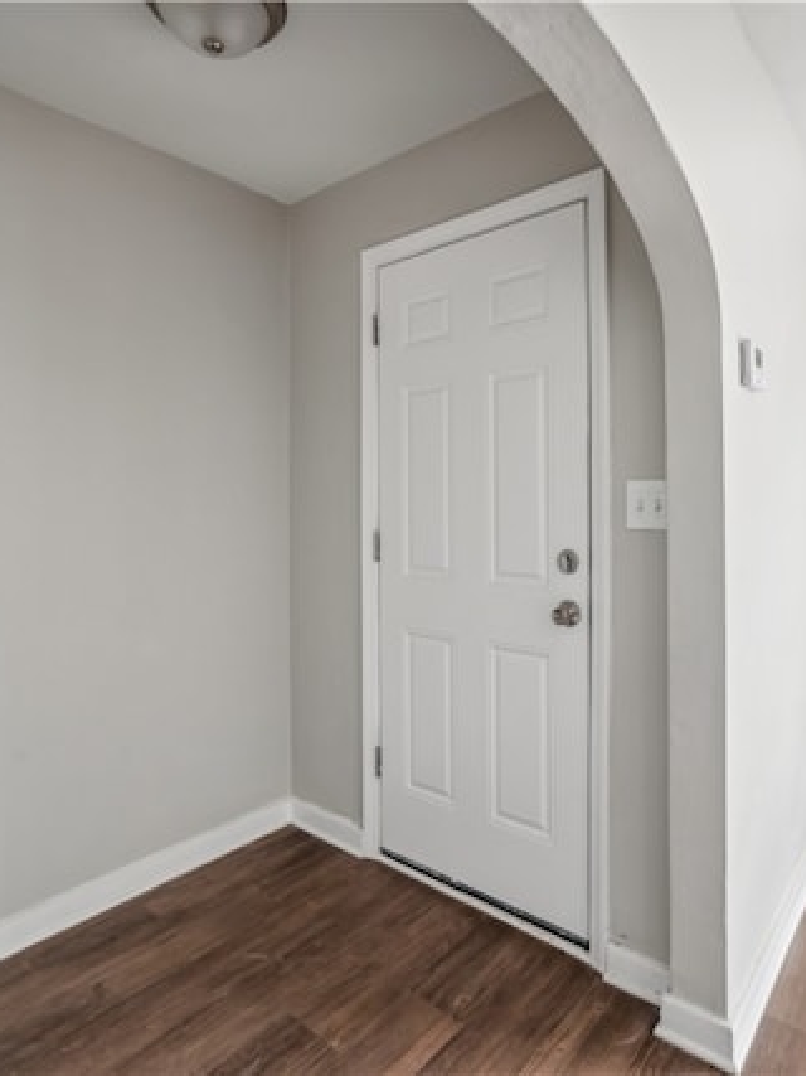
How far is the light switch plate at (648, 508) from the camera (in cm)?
169.9
